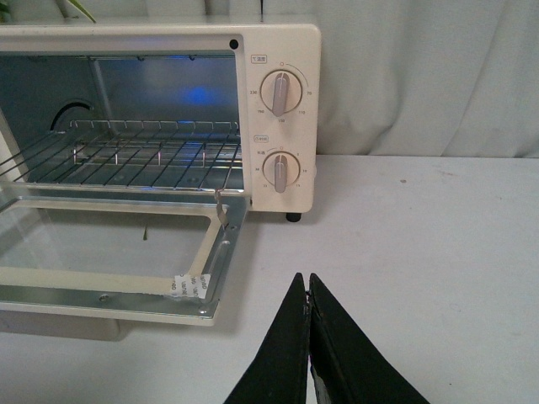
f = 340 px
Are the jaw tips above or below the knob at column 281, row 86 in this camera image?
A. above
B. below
B
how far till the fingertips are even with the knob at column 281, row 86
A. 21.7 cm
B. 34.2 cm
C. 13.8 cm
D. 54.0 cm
A
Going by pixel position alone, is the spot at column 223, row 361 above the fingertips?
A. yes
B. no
B
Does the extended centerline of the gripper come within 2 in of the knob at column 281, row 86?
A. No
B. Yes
B
